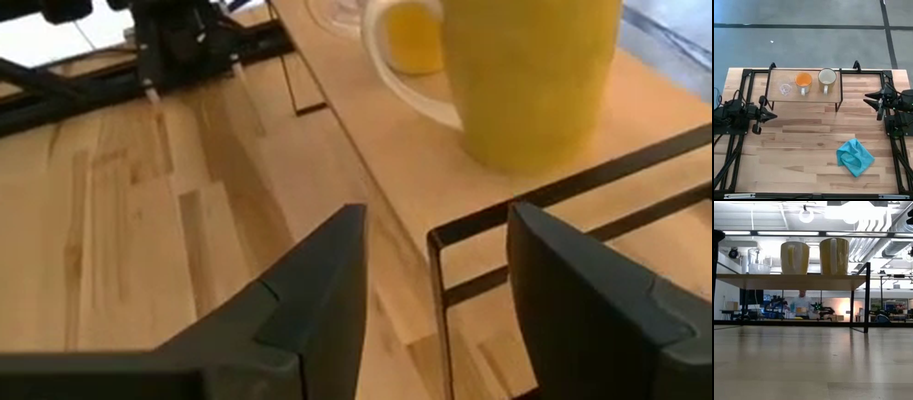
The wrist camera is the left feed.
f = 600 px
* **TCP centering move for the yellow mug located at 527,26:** Right 4.9 cm / up 0.5 cm.
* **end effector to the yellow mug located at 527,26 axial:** 16.2 cm.
